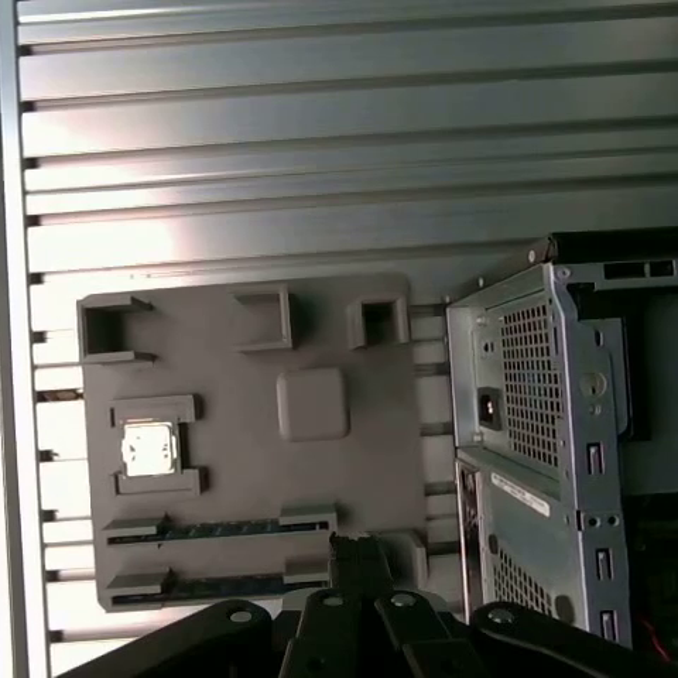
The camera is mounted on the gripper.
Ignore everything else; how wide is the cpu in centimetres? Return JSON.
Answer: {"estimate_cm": 3.5}
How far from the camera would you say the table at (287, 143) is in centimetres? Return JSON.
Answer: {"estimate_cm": 37.9}
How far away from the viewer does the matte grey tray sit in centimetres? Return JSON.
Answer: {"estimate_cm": 36.5}
